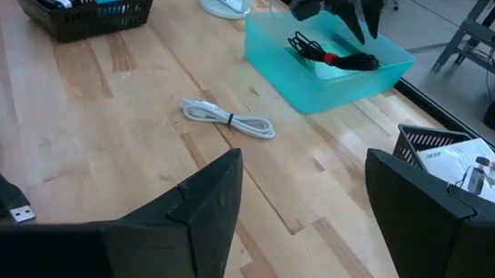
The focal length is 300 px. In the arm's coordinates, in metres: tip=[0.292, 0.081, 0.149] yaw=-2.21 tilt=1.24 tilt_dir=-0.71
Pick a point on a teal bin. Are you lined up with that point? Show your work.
Teal bin: pixel (318, 88)
Spot straight below the gripper: below the picture
Offset right in the picture ≈ 0.064 m
Offset up in the picture ≈ 0.243 m
Picture right, in the arm's axes = (cos(yaw), sin(yaw)) = (cos(-2.21), sin(-2.21)) = (-0.597, -0.803)
Picture up, in the arm's axes = (-sin(yaw), cos(yaw)) = (0.803, -0.597)
Move = offset right × picture right + offset up × picture up = 0.064 × (-0.597, -0.803) + 0.243 × (0.803, -0.597) = (0.157, -0.196) m
Goal = tip + move = (0.292, 0.081) + (0.157, -0.196) = (0.449, -0.115) m
Length of the move = √(0.157² + (-0.196)²) = 0.251 m
Lined up (within 0.02 m)? 0.251 ≥ 0.02, so no
